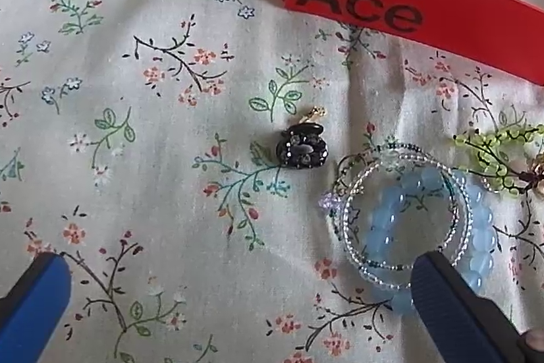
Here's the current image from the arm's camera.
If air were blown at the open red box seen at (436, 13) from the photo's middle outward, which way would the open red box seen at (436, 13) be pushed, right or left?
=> Right
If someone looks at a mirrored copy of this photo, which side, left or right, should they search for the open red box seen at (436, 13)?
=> Left
